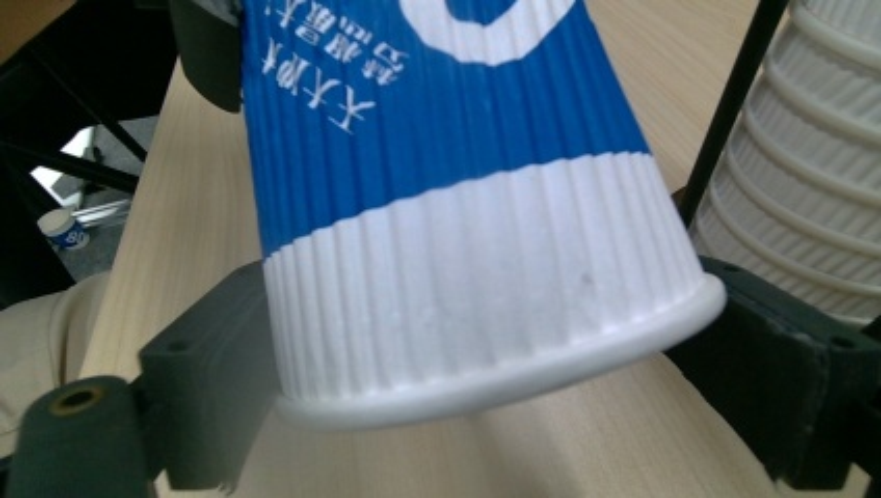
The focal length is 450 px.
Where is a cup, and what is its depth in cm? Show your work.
Position in the image: (59, 225)
Edges: (48, 211), (76, 248)
Span in pixels = sqrt((76 - 48)**2 + (248 - 211)**2) = 46 px
True span ~ 10.0 cm
Depth = focal length * true span / span in pixels = 450 * 10.0 / 46 = 97.8 cm
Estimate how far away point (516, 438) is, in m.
0.152
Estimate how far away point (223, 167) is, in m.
0.271
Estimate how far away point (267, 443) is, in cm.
15.7
